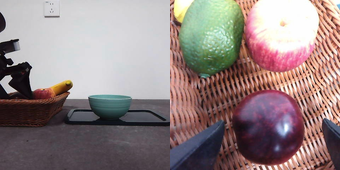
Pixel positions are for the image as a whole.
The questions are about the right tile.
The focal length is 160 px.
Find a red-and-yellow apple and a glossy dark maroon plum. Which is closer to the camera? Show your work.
Red-and-yellow apple: at (281, 33), depth ≈ 13.3 cm
Glossy dark maroon plum: at (268, 127), depth ≈ 11.0 cm
Depths: 11.0 < 13.3
Closer: glossy dark maroon plum
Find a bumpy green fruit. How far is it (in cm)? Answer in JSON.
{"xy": [211, 35], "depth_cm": 14.0}
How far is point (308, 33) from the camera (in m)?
0.136
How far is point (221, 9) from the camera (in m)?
0.146
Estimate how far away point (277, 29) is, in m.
0.133
